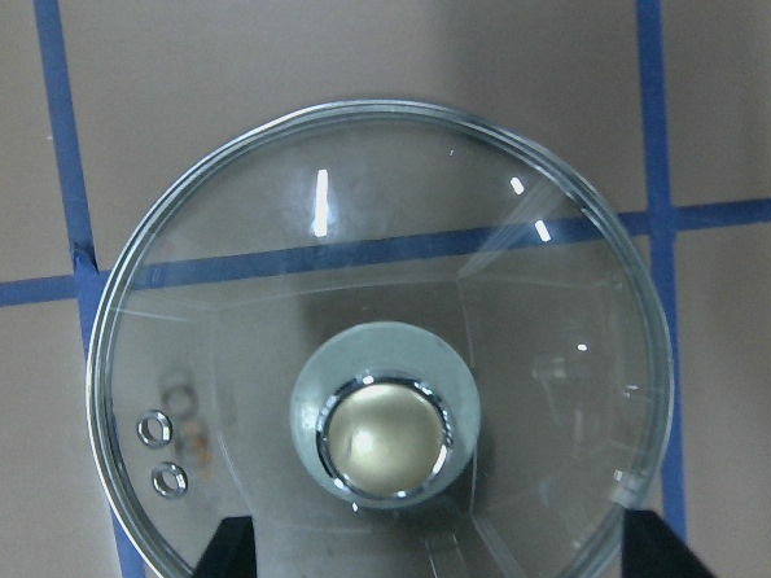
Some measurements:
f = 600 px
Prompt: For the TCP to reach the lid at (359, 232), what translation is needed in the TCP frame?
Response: left: 24 millimeters / up: 81 millimeters / forward: 106 millimeters

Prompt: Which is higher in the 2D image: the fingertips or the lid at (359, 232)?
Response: the lid at (359, 232)

